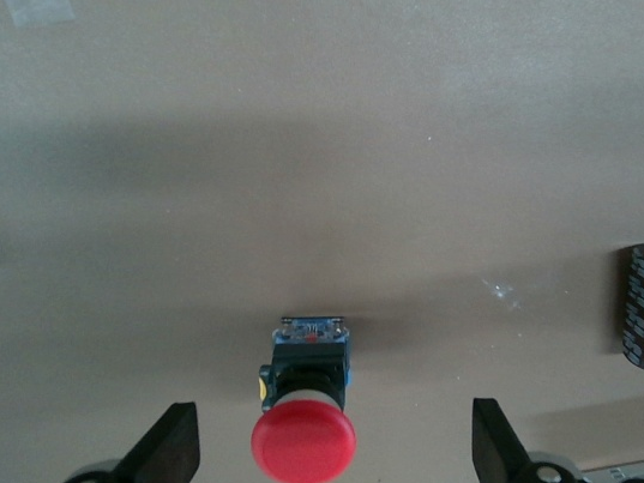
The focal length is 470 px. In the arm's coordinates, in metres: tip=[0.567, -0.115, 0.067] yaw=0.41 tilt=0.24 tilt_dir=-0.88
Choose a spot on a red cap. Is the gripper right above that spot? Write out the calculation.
Red cap: pixel (304, 439)
Going straight down, the gripper lands at: (336, 331)
Offset right in the image ≈ -0.012 m
Offset up in the image ≈ -0.013 m
Image right, in the arm's axes = (cos(yaw), sin(yaw)) = (cos(0.41), sin(0.41)) = (0.917, 0.399)
Image up, in the arm's axes = (-sin(yaw), cos(yaw)) = (-0.399, 0.917)
Move = offset right * image right + offset up * image up = -0.012 * (0.917, 0.399) + (-0.013) * (-0.399, 0.917) = (-0.006, -0.017) m
Goal = tip + move = (0.567, -0.115) + (-0.006, -0.017) = (0.561, -0.132) m
Distance to move = sqrt((-0.006)^2 + (-0.017)^2) = 0.018 m
Lined up (within 0.02 m)? 0.018 < 0.02, so yes
